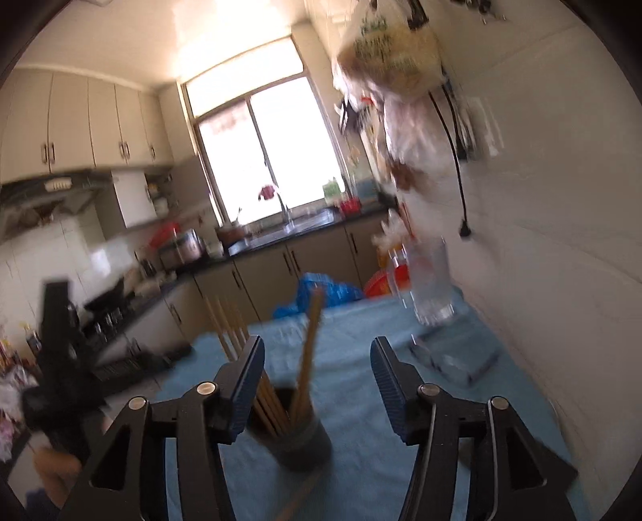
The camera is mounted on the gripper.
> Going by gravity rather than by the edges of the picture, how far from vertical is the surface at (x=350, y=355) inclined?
90 degrees
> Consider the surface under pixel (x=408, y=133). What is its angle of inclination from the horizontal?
90 degrees
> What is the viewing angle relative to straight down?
74 degrees
